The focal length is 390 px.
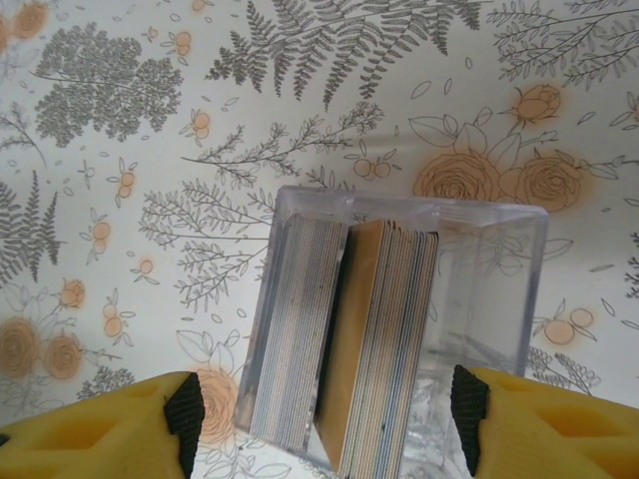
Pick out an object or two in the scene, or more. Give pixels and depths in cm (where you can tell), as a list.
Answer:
- yellow-orange card [358, 349]: 12.7 cm
- clear card holder [499, 289]

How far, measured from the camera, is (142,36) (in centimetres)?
25.8

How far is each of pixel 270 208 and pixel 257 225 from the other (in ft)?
0.04

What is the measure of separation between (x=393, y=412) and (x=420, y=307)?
0.03 m

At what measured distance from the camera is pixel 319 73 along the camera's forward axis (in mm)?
218

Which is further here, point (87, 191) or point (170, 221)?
point (87, 191)

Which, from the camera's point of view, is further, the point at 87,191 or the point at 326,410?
the point at 87,191

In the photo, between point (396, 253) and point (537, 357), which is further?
point (537, 357)

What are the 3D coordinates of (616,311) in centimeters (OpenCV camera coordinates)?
(12.7, 3.1, 16.6)

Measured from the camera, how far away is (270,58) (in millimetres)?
229

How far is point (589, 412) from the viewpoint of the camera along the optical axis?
6.8 cm

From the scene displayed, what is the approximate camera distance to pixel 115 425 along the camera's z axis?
6.7 centimetres

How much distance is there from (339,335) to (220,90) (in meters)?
0.17

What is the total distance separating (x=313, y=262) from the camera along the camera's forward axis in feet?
0.49

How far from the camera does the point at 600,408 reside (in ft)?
0.22

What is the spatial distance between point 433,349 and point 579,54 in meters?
0.16

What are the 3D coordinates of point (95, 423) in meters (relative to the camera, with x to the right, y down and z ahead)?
(-0.041, 0.033, 0.069)

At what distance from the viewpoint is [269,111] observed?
0.736ft
